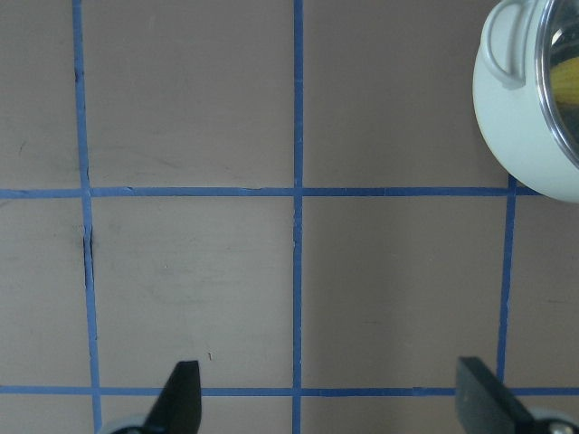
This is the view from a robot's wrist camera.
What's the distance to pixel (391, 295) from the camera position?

48.2cm

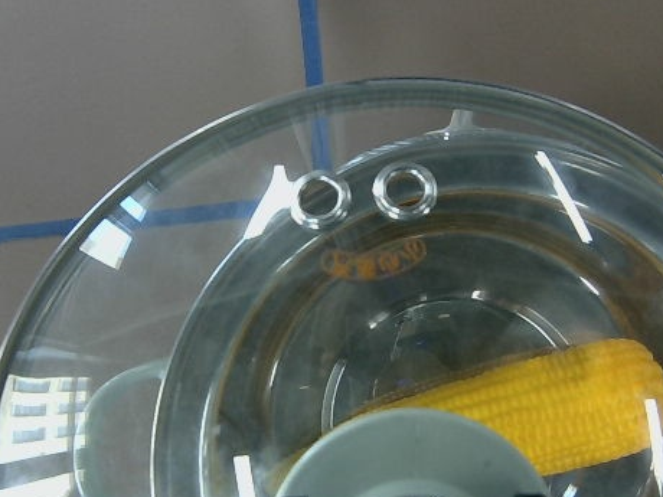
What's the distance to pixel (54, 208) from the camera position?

40.5cm

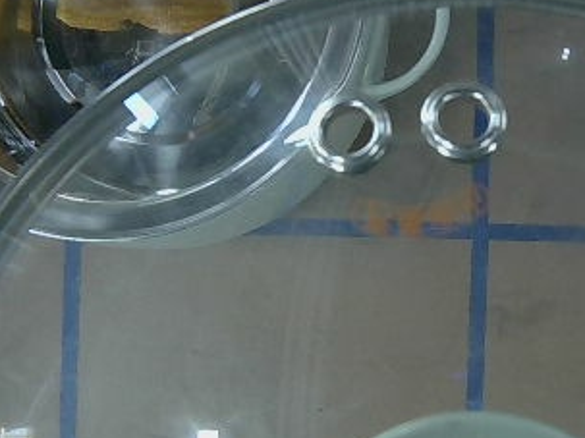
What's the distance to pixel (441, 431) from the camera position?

15.8cm

